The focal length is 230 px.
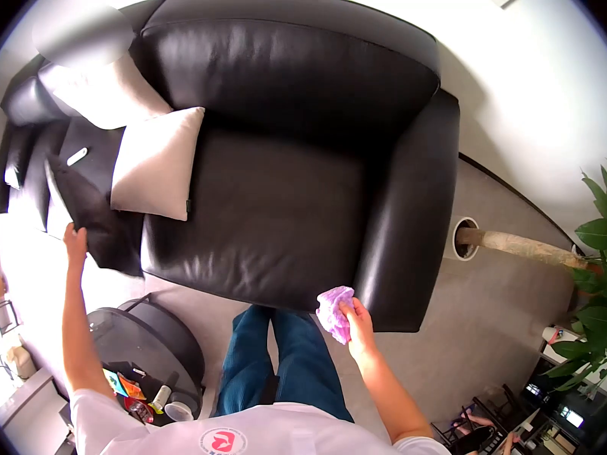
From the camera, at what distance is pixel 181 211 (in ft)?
2.364

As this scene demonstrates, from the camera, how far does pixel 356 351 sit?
0.408 metres

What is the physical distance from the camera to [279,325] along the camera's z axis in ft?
3.460

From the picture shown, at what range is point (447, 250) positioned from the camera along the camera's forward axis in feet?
3.667

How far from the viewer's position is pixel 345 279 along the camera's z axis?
0.892 meters

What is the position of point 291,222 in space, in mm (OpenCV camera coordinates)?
(-45, -18, 846)

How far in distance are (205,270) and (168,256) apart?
18.8 cm

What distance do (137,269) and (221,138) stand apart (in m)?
0.614

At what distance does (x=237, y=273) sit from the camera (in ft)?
2.678

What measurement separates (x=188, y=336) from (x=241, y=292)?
30.79 inches

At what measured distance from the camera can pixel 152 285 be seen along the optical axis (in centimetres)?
123.2

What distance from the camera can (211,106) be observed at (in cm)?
70.6

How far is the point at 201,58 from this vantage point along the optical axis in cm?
49.4

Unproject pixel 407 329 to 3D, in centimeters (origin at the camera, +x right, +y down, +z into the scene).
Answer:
(40.9, 39.4, 78.5)

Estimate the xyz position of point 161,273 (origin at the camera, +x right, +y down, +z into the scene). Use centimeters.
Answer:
(-59.4, 18.5, 83.5)

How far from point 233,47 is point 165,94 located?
366 mm

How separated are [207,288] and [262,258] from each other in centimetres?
25.4
